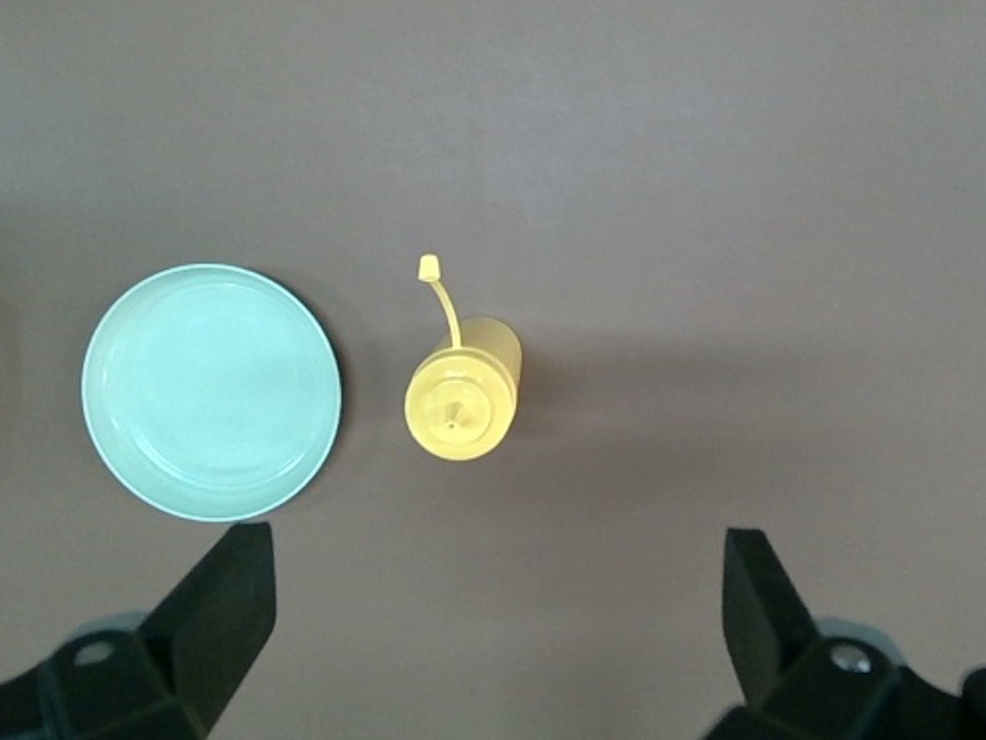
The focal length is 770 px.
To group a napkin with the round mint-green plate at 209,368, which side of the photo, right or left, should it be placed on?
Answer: Left.
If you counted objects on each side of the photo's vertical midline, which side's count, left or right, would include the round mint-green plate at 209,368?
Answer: Left.
